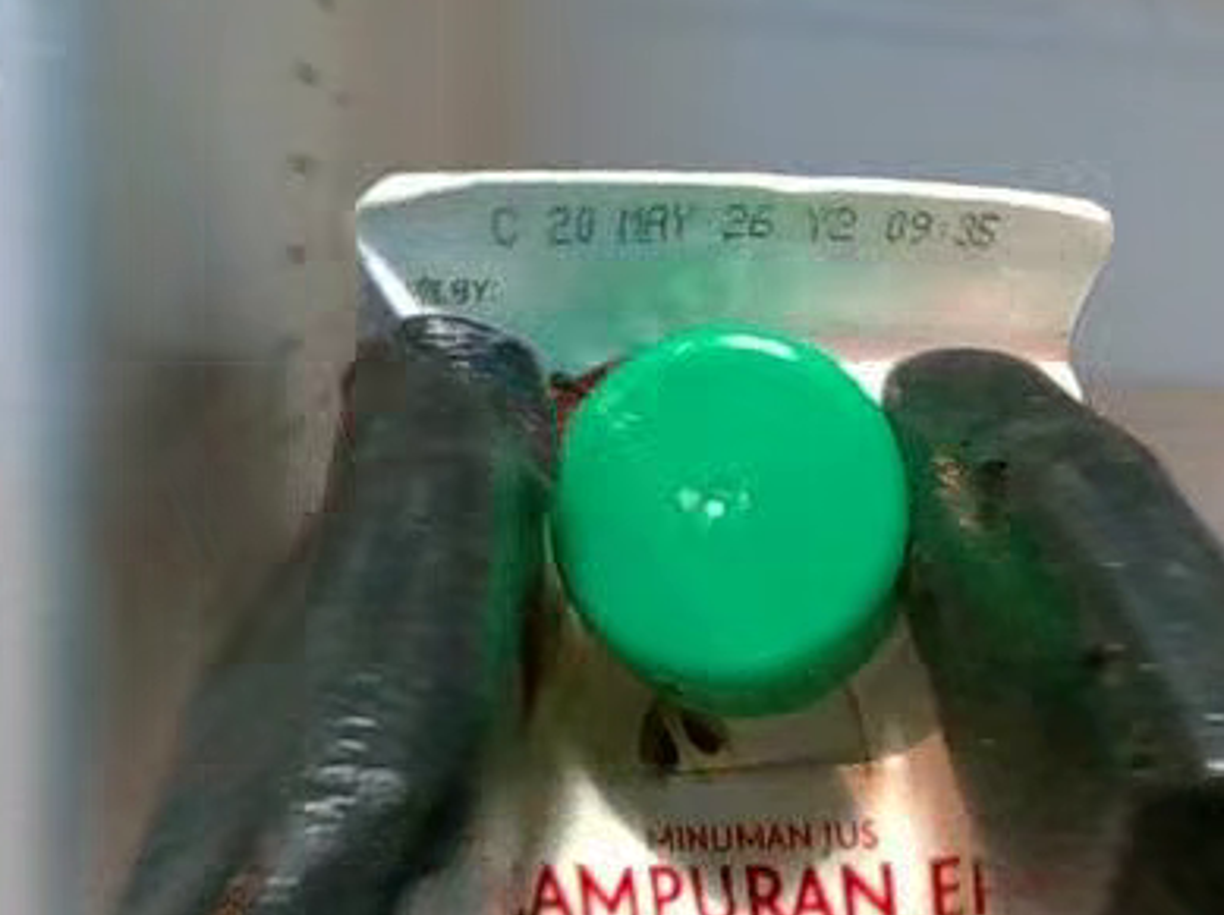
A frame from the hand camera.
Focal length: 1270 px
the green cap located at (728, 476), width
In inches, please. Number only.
0.9
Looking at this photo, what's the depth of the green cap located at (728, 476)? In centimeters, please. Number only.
8.9
